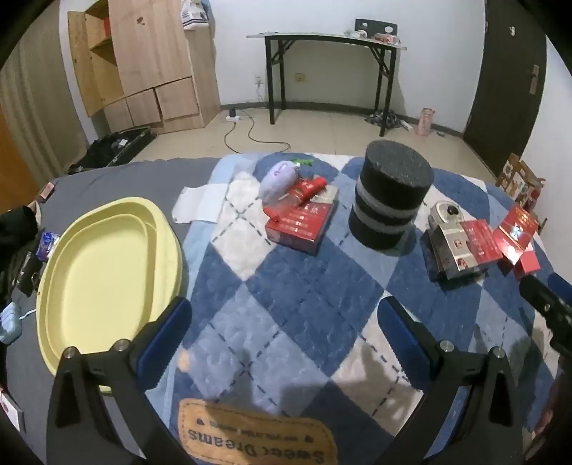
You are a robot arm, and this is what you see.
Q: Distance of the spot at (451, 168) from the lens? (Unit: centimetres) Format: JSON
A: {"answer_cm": 116.9}
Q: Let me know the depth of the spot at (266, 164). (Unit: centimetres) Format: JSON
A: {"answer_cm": 32.2}
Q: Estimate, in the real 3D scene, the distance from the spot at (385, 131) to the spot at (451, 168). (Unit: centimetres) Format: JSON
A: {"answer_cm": 58.5}
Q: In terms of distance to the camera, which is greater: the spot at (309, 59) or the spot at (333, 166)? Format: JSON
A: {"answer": "spot at (309, 59)"}
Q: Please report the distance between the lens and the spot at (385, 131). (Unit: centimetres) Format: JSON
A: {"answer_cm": 143.7}
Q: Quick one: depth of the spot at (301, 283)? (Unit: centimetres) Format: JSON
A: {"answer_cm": 21.4}
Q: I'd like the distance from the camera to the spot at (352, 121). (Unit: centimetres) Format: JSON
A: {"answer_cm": 152.1}
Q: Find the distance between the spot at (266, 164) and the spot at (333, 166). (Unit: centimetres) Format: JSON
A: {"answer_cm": 10.1}
